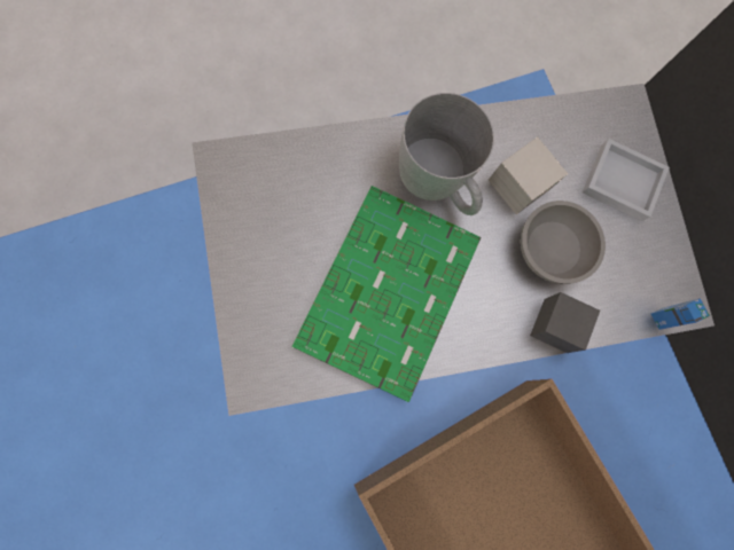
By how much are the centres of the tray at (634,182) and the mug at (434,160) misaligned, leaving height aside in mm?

208 mm

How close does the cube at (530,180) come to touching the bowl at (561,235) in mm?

8 mm

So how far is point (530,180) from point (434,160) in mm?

102 mm

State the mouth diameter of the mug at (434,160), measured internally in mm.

82 mm

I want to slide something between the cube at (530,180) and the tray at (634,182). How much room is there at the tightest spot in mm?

35 mm

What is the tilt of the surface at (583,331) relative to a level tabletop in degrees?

0°

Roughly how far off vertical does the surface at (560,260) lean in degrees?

90°

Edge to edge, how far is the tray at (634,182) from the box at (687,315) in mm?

94 mm

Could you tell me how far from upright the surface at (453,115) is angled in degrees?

5°

